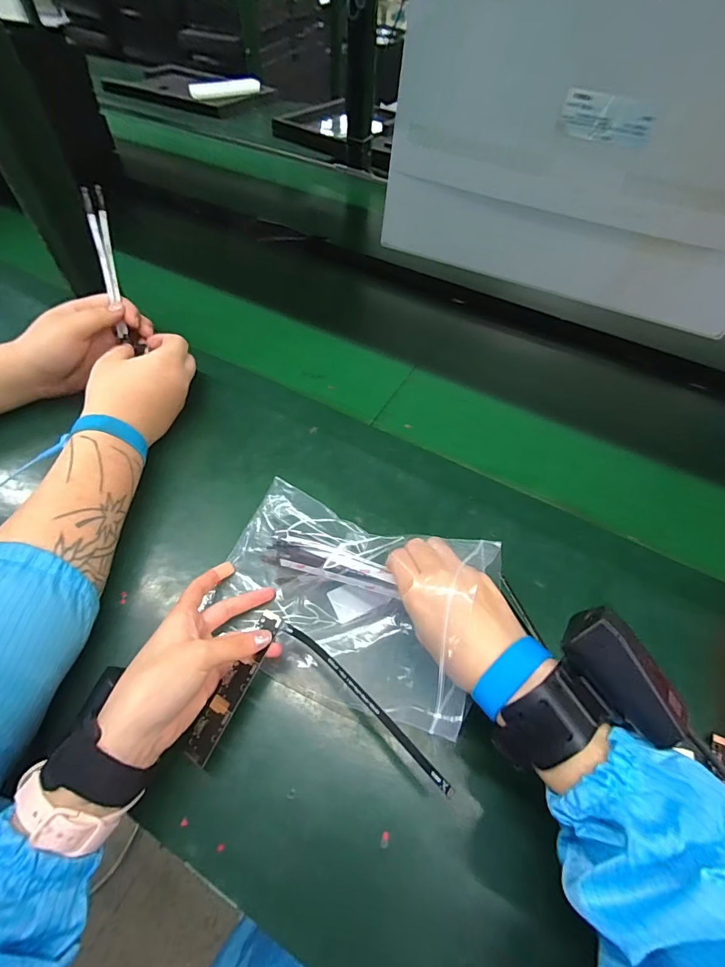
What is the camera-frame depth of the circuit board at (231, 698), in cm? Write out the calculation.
Edge pixels: (274, 614), (190, 759)
True span across the view ≈ 12.3 cm
Apparent span = sqrt((274 - 190)^2 + (759 - 614)^2) = 168 px
Focal length ≈ 420 px
Depth = focal length * true span / apparent span = 420 * 12.3 / 168 = 30.8 cm
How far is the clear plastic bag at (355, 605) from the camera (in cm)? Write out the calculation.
Edge pixels: (256, 510), (498, 580)
True span across the view ≈ 21.1 cm
Apparent span = sqrt((498 - 256)^2 + (580 - 510)^2) = 252 px
Depth = focal length * true span / apparent span = 420 * 21.1 / 252 = 35.2 cm
